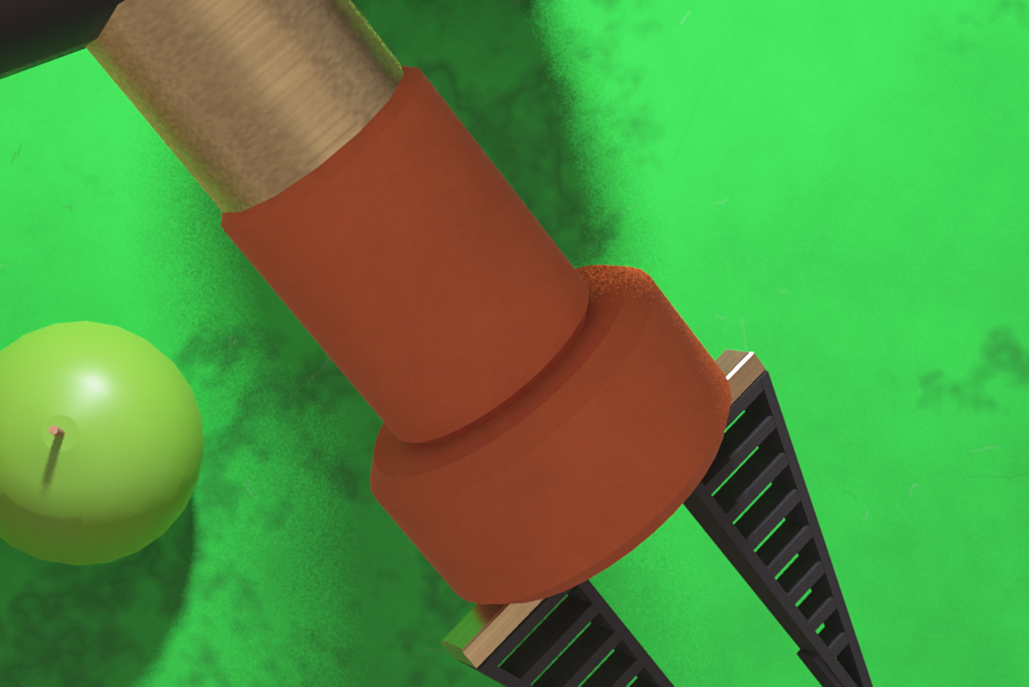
camera to the spot at pixel (702, 47) distance pls
A rough figure will do. Answer: Close to 725 mm.
For this image, determine the depth of the spot at pixel (679, 393). A rough figure will do. Answer: Somewhere near 505 mm.
Give the depth of the spot at pixel (834, 298) relative to the camera. A rough figure will do. Answer: I'd estimate 716 mm.
The spot at pixel (679, 393) is how far from the spot at pixel (834, 298)? A rough figure will do. Answer: roughly 220 mm
Tell me how far into the scene the spot at pixel (481, 259) sits, measured from the camera. A rough figure will do. Answer: 492 mm or so.
